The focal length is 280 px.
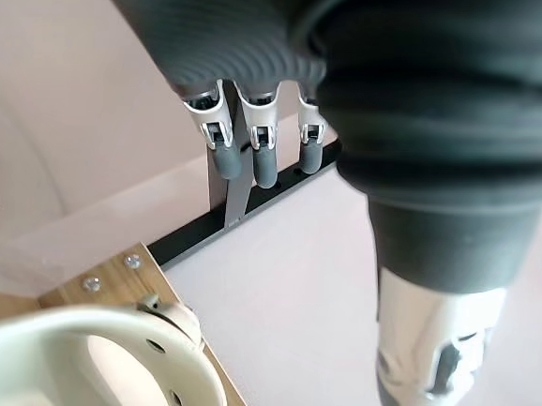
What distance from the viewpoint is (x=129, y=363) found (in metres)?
0.103

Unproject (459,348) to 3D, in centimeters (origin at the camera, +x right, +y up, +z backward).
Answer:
(4.1, -3.2, -5.9)

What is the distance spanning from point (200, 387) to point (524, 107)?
0.138 m

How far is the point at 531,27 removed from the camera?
3.7cm

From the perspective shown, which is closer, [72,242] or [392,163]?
[392,163]

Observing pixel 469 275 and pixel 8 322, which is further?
pixel 8 322

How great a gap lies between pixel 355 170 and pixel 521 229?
1.53 inches

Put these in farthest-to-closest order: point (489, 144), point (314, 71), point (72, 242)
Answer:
point (72, 242) → point (314, 71) → point (489, 144)

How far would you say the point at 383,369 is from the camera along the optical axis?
0.063m

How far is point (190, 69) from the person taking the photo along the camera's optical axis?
0.236 feet

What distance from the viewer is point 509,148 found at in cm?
4.5

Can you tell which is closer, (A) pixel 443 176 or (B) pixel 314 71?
(A) pixel 443 176

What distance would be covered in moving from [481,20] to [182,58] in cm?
5.7

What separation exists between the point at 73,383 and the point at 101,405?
0.037 ft

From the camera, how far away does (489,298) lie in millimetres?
65

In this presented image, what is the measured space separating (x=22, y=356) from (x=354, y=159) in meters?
0.104

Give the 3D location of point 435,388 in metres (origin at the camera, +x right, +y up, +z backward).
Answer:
(0.035, -0.040, -0.057)

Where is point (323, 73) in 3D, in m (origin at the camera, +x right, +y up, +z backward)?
(0.012, 0.029, -0.066)

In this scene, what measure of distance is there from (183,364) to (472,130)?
0.416 ft

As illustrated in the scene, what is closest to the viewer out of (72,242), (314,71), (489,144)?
(489,144)

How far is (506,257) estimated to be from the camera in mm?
61

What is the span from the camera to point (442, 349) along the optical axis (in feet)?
0.191

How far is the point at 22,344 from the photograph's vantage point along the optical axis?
0.079 metres
